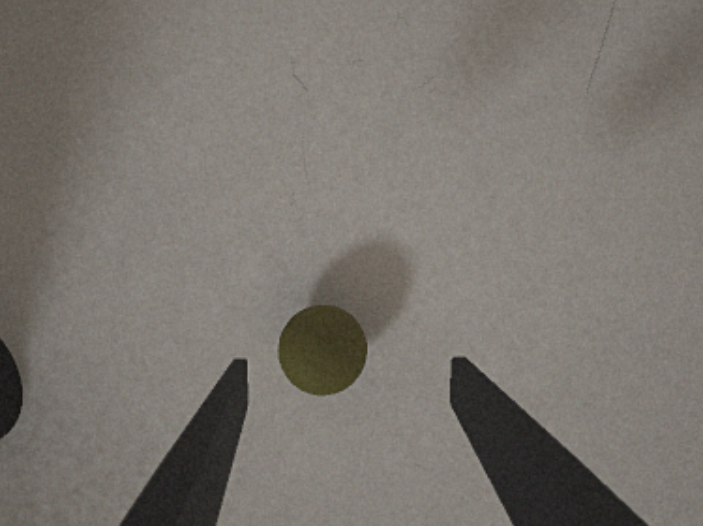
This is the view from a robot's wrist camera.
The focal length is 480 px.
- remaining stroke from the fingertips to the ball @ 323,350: 4.6 centimeters
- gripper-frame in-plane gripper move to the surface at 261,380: left: 3.9 centimeters and down: 4.2 centimeters
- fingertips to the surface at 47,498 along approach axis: 12.6 centimeters
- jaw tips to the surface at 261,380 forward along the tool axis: 9.4 centimeters
